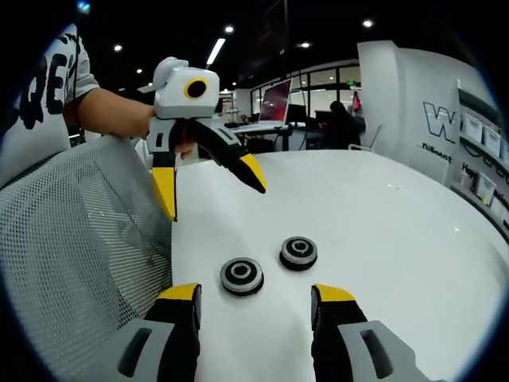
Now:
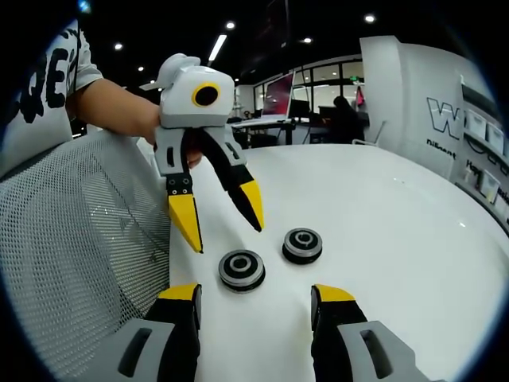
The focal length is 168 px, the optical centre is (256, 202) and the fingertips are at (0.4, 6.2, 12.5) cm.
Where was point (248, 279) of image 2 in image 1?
[248, 285]
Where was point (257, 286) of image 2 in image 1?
[256, 291]
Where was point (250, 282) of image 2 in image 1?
[250, 287]
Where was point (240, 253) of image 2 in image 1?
[241, 261]
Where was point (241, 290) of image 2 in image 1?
[241, 295]
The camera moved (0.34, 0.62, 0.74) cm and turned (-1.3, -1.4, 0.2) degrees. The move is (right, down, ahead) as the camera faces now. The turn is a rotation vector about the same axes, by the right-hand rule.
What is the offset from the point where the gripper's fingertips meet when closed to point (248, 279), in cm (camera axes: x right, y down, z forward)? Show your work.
In image 1: (248, 285)
Lens distortion: small
With the camera's turn undone = (248, 285) rotated by (1.3, 1.4, -0.2) degrees = (252, 280)
Shift in x = 252 - 248 = 4 px, too small to triangulate
Depth by eye ≈ 13.2 cm
Right of the camera ≈ -0.6 cm
Down from the camera ≈ 6.5 cm
Offset = (right, down, depth) - fingertips = (-0.6, 6.5, 13.2) - (0.4, 6.2, 12.5) = (-1.0, 0.3, 0.7) cm
Between the fingers? maybe
